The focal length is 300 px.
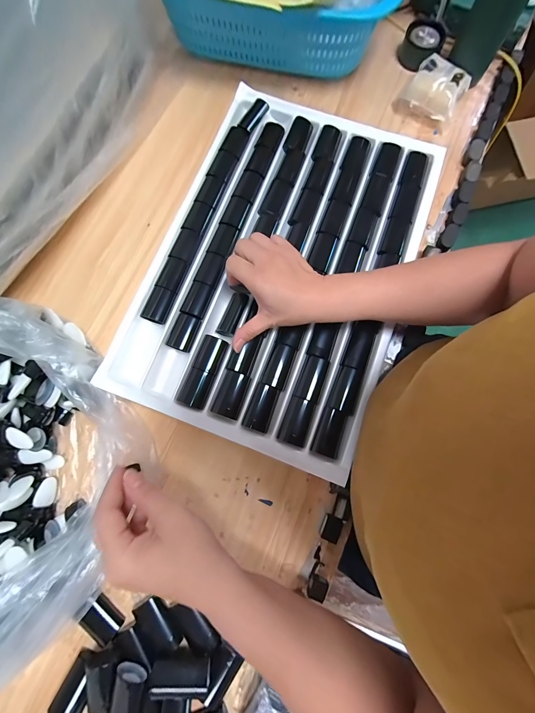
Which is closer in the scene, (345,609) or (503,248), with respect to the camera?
(503,248)

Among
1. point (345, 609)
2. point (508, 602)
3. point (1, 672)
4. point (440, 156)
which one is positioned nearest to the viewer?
point (508, 602)

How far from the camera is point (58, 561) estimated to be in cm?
31.9

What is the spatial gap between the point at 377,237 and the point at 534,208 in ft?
4.109

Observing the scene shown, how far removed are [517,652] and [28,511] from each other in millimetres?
444

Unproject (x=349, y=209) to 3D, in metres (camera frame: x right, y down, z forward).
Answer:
(0.119, -0.214, 0.441)

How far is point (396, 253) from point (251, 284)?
216 millimetres

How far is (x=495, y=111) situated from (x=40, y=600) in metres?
0.853

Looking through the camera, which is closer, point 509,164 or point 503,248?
point 503,248

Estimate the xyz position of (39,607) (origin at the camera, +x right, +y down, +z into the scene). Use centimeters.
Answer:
(-22.7, 25.1, 30.3)

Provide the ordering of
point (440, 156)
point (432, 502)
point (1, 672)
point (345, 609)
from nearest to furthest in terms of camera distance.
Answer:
1. point (432, 502)
2. point (1, 672)
3. point (440, 156)
4. point (345, 609)

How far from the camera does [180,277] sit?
0.418m

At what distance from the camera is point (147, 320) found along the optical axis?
414 millimetres

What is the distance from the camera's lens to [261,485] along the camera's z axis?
0.380 m

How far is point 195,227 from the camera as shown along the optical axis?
0.430 m

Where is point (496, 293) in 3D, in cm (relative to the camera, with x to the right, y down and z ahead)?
(22.9, -6.3, 30.3)

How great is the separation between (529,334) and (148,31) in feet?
2.218

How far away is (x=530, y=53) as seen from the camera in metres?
0.689

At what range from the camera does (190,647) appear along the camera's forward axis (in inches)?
13.36

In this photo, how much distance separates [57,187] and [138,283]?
5.82 inches

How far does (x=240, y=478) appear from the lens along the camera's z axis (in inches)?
15.04

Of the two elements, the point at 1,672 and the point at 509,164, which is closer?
the point at 1,672

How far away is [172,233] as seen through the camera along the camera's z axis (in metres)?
0.439
